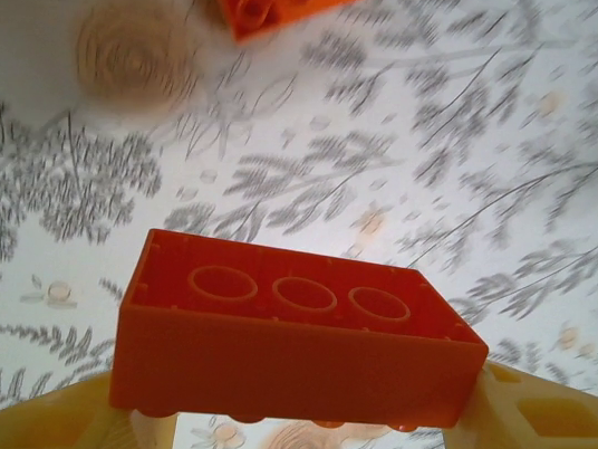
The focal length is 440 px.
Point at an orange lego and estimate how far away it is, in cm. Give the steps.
Position in the image: (242, 331)
Edges: (120, 317), (477, 373)
Size in pixels = sqrt((477 - 120)**2 + (373 - 317)**2) = 361 px
Physical size ~ 6.2 cm
Depth = focal length * physical size / size in pixels = 440 * 6.2 / 361 = 7.6 cm
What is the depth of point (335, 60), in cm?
16.5
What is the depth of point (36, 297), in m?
0.164
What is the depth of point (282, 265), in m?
0.091
